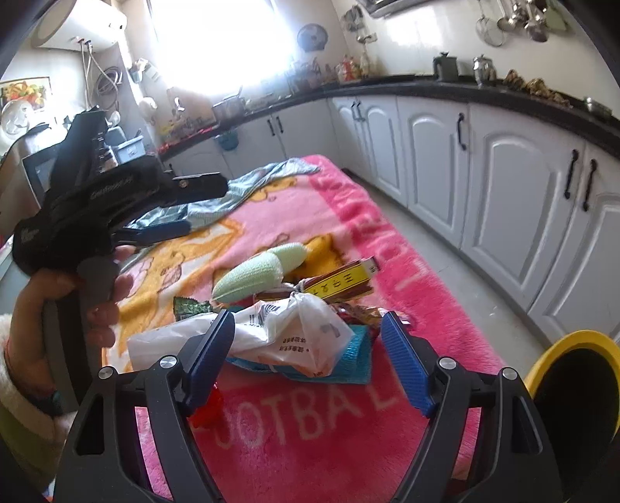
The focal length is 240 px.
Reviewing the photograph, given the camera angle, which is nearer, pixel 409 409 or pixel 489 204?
pixel 409 409

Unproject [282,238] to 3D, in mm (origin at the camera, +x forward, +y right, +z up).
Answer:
(402, -43, 26)

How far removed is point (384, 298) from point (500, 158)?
619 mm

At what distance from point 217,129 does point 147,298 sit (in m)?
1.45

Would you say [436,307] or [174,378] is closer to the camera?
[174,378]

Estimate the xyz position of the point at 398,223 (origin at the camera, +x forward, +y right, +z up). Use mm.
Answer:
(1258, 508, 176)

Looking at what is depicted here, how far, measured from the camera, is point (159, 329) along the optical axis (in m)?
0.16

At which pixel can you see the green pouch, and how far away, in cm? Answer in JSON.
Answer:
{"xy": [260, 273], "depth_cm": 22.0}

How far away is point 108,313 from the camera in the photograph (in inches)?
5.15

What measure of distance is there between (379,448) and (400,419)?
3.1 cm

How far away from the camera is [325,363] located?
14.9 cm

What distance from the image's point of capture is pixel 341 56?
165.0 centimetres

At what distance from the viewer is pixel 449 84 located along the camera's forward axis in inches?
20.71

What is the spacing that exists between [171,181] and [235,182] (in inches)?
22.91

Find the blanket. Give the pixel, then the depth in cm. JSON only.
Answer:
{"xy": [310, 426], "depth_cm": 17.1}

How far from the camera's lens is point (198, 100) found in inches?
62.23

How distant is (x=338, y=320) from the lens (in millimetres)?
163

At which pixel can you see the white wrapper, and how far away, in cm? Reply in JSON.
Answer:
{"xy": [279, 333], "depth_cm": 15.5}

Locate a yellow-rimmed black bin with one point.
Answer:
[574,391]

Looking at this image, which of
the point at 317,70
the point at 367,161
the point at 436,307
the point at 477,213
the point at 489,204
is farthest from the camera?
the point at 317,70

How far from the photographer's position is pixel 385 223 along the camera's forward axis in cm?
35.9
